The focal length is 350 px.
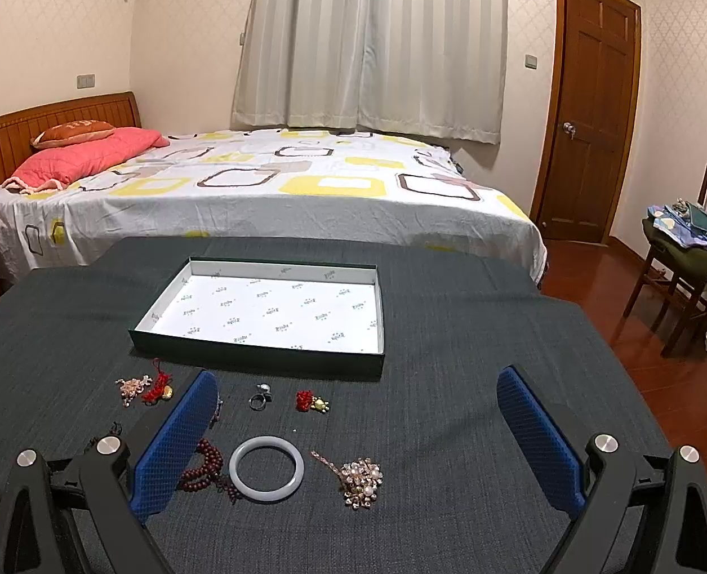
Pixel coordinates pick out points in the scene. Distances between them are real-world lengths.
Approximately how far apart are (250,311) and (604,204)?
2.72 m

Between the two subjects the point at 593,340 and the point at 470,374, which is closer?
the point at 470,374

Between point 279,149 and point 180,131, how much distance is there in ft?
3.85

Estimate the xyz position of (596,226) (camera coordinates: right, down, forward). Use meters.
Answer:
(1.912, -0.463, 2.203)

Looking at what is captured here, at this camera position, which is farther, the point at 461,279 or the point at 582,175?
the point at 582,175

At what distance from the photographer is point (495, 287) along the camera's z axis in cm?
59.7

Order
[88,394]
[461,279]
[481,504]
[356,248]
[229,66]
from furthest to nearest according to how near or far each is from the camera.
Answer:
1. [229,66]
2. [356,248]
3. [461,279]
4. [88,394]
5. [481,504]

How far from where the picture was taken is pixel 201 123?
196.3 cm

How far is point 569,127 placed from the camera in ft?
5.90

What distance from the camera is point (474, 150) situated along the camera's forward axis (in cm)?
199.0

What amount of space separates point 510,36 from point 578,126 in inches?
30.34

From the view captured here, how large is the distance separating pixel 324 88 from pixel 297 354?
1879mm

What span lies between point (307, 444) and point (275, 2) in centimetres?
224.5

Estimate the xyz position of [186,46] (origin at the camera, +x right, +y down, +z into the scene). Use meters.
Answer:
(-1.115, -1.578, 1.676)

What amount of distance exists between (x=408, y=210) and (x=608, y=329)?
1357 millimetres

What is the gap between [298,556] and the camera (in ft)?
0.69

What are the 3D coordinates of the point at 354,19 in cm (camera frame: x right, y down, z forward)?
(-0.2, -152.5, 154.1)

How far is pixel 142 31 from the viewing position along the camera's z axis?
156.2 centimetres

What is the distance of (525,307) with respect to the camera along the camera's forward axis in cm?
52.8

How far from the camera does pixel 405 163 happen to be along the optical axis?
1.21m

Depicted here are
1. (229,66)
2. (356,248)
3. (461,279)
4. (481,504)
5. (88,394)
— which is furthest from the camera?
(229,66)

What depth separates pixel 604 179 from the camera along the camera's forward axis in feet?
6.53

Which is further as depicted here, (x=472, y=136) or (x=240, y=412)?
(x=472, y=136)
